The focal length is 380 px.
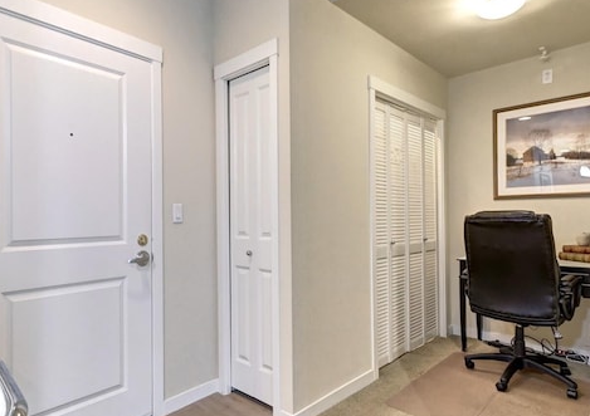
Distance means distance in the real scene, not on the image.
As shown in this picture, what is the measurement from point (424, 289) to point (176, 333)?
2093mm

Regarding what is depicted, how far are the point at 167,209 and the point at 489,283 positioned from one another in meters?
2.10

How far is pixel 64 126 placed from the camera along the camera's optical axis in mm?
1867

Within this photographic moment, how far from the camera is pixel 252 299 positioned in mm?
2318

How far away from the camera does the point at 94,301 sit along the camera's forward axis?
192cm

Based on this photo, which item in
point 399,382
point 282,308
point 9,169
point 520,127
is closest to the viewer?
point 9,169

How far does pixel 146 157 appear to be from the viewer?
2.13 m

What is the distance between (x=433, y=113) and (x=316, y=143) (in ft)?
5.43

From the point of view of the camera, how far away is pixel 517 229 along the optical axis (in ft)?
7.44

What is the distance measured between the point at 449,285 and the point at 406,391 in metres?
1.44

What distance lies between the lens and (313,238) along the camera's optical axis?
216 cm

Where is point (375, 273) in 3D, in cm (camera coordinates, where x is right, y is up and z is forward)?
(57, -46, 263)

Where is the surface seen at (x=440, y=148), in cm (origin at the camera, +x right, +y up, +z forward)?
(135, 54, 351)

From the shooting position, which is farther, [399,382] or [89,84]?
[399,382]

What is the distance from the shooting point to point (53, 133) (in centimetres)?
183

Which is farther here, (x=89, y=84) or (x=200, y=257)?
(x=200, y=257)

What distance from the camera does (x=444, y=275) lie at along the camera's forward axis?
349 cm

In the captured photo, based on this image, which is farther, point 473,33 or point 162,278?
point 473,33

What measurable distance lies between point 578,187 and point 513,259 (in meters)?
1.09

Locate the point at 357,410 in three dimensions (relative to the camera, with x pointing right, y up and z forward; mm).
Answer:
(366, -1174, 2145)

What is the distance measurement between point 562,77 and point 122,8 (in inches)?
123

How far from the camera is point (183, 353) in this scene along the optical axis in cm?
225

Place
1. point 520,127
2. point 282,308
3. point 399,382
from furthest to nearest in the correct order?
point 520,127 > point 399,382 > point 282,308
